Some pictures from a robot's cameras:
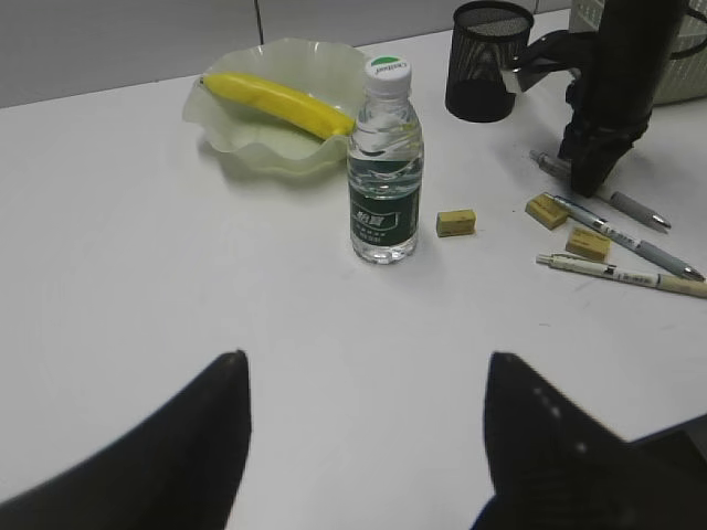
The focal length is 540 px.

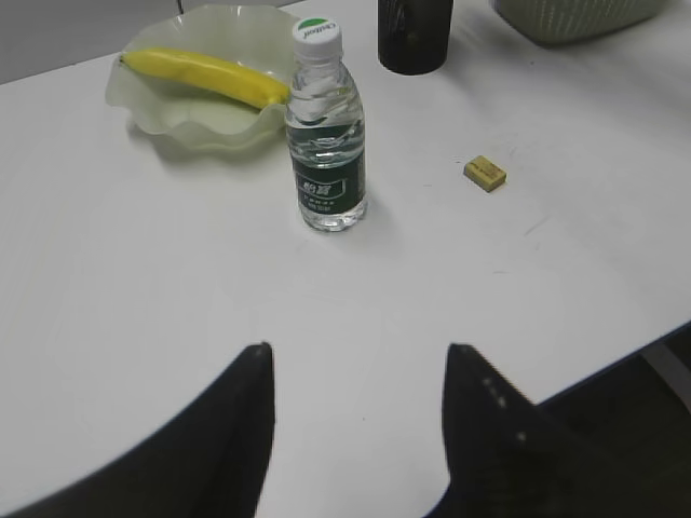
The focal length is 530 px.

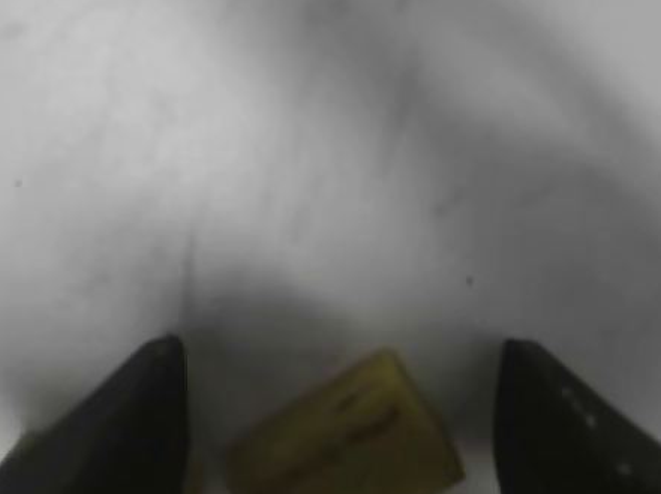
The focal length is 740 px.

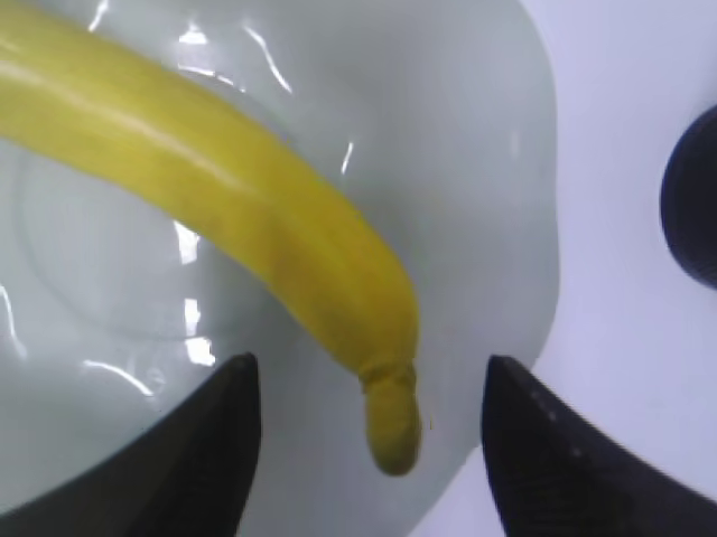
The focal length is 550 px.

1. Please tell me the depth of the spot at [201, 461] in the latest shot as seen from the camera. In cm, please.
8.4 cm
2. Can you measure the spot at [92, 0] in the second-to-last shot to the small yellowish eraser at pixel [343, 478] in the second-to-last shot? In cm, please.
8.2 cm
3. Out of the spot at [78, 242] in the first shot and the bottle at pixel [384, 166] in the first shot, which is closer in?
The bottle at pixel [384, 166] in the first shot
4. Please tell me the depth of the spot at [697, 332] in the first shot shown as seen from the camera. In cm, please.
41.4 cm
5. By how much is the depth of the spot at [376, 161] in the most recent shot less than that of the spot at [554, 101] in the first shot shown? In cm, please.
44.5 cm
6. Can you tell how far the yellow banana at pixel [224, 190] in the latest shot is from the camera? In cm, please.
14.5 cm
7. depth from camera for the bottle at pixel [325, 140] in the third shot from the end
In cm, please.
37.3 cm
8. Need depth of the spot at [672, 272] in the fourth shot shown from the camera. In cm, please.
21.1 cm
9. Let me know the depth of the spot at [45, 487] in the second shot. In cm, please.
33.3 cm
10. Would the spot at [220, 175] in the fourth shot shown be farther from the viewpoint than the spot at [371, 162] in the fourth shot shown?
No
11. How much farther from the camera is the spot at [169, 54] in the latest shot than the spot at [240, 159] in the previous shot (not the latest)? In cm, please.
5.5 cm
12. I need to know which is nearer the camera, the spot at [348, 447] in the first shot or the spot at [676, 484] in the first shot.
The spot at [676, 484] in the first shot
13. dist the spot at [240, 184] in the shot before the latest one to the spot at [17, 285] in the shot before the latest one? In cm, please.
3.9 cm
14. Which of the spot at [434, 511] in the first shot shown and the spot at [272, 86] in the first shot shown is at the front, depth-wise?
The spot at [434, 511] in the first shot shown
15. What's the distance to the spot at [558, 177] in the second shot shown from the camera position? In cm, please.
47.8 cm
